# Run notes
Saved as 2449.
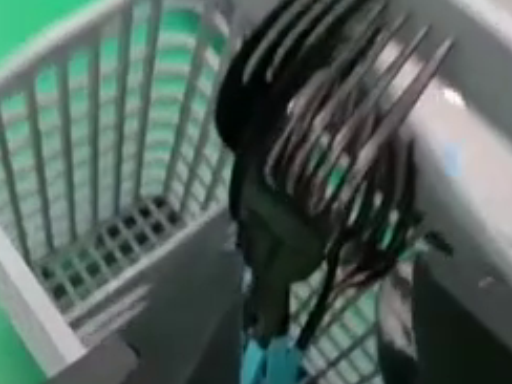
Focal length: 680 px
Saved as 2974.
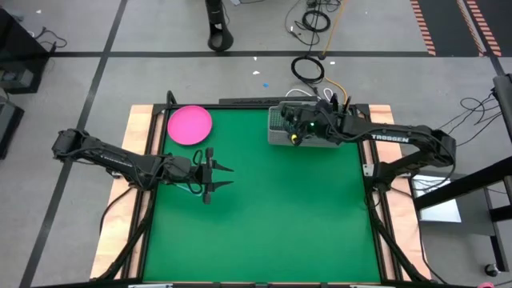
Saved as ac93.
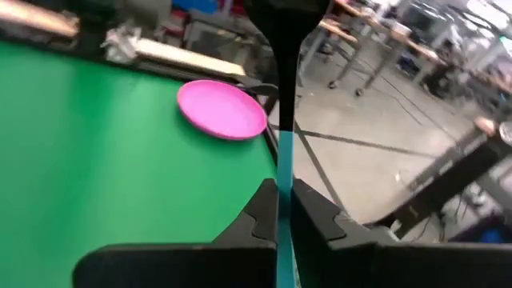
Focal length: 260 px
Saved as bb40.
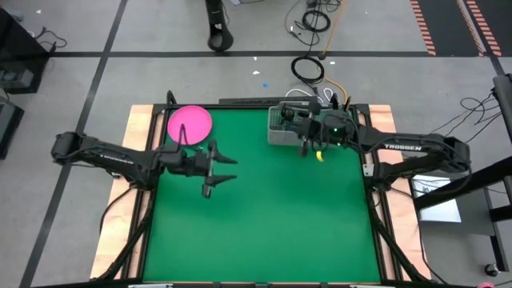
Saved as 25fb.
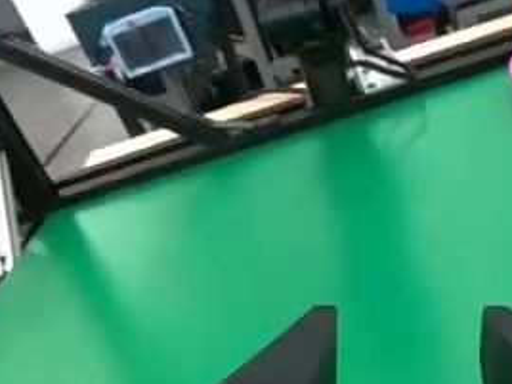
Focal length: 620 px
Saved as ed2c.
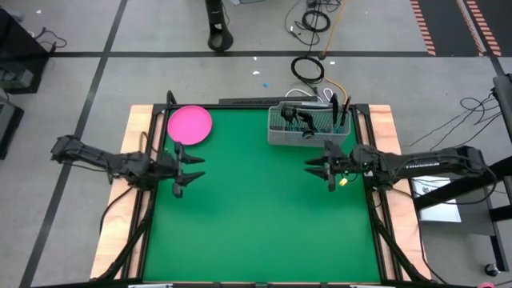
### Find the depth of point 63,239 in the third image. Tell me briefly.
Roughly 279 mm from the viewpoint.

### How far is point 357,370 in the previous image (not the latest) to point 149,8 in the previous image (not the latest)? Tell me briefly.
It's about 2577 mm.

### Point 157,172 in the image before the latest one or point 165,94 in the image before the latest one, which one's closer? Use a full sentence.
Point 157,172 in the image before the latest one is closer.

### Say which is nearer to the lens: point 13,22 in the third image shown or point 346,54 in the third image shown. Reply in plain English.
Point 13,22 in the third image shown, by the look of it.

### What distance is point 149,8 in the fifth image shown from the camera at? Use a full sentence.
The camera is 2723 mm from point 149,8 in the fifth image shown.

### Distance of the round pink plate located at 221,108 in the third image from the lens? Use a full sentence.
The camera is 588 mm from the round pink plate located at 221,108 in the third image.

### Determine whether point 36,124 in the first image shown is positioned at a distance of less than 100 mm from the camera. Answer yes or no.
No.

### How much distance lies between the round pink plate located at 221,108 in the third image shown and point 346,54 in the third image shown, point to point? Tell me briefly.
Close to 4491 mm.

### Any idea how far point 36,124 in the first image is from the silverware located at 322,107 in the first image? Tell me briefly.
I get 99 mm.

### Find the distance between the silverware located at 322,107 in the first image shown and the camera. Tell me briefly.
Its depth is about 139 mm.

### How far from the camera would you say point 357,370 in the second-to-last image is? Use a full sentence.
The camera is 346 mm from point 357,370 in the second-to-last image.

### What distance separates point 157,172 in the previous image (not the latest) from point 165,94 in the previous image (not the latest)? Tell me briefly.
Roughly 2261 mm.

